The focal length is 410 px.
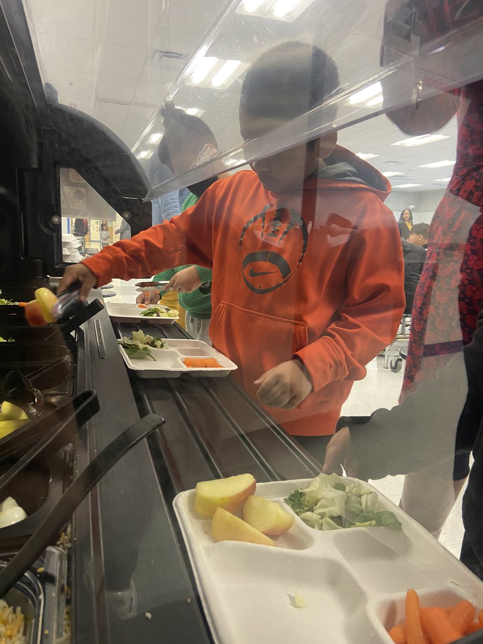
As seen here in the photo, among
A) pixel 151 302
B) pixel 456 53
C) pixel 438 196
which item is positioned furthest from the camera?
pixel 151 302

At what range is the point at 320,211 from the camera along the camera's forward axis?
539 mm

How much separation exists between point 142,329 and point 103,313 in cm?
14

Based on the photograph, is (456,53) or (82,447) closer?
(456,53)

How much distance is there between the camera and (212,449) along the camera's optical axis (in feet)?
1.94

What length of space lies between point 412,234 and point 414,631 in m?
0.36

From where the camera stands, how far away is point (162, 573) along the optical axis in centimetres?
37

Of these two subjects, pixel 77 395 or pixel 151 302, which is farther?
pixel 151 302

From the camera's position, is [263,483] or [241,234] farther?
[241,234]

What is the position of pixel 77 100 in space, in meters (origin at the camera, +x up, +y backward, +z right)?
(0.40, -0.74, -0.29)

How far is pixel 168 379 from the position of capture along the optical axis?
0.86m

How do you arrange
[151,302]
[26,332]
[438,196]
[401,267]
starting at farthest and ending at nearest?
[151,302]
[26,332]
[401,267]
[438,196]

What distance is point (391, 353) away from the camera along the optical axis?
0.50 metres

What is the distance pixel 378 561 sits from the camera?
0.40 m

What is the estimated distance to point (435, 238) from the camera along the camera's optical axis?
385mm

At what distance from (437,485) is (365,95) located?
388 millimetres

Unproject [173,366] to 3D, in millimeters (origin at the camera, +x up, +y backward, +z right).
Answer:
(-98, -907, -151)

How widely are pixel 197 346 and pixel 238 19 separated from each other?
28.0 inches

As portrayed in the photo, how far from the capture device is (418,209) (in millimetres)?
408

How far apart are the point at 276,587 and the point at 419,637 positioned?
0.40 feet

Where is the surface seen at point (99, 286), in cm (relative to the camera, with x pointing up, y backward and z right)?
(7, -79, -27)

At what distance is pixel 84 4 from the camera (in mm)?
529

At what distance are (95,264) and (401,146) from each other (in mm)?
552
